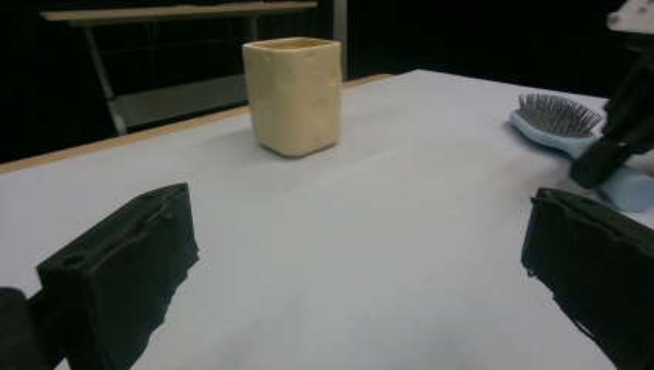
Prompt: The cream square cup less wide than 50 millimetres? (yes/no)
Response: No.

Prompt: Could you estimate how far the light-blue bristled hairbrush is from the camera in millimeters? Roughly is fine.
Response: 371

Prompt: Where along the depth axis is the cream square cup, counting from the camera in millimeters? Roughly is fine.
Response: 326

